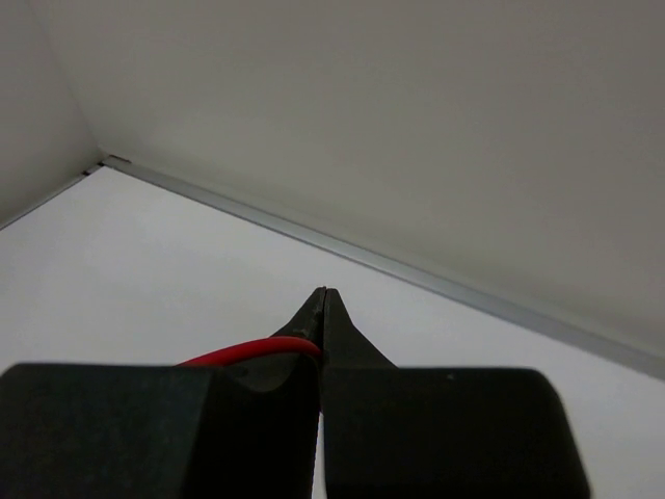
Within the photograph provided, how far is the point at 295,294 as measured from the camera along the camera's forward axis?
466 mm

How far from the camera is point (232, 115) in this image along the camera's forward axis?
49.2cm

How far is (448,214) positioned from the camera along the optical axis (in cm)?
43.5

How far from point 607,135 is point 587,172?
0.034 m

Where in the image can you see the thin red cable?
(249, 351)

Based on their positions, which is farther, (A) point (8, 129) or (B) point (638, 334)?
(A) point (8, 129)

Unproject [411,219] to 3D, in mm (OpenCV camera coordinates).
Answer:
(80, -30, 466)

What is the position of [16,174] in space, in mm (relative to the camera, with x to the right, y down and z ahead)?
(-464, -103, 575)

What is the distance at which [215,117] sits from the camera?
508mm

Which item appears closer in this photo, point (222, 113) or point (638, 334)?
point (638, 334)

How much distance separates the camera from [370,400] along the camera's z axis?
32 millimetres

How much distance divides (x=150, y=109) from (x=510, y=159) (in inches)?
18.51

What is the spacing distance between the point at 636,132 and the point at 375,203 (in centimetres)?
25.5

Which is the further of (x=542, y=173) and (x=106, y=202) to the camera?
(x=106, y=202)

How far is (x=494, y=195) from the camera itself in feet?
1.285

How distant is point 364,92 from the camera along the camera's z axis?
1.271 feet

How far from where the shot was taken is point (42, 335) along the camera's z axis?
16.76 inches

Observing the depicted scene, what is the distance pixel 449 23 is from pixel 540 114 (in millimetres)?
102
